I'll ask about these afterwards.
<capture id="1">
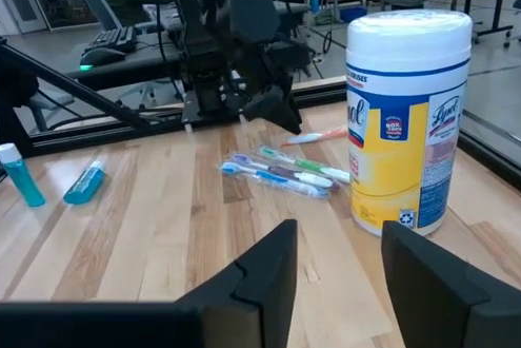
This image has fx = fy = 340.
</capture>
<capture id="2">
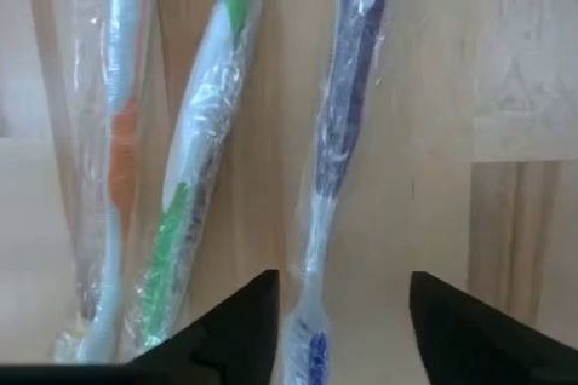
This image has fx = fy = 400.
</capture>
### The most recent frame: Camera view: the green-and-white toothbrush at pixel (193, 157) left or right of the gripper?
left

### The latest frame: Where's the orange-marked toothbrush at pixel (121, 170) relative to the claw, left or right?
left

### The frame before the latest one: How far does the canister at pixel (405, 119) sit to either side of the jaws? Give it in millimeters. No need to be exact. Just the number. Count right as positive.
73

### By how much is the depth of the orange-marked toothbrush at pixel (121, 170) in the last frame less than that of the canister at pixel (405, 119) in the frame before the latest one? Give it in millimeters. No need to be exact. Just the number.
166

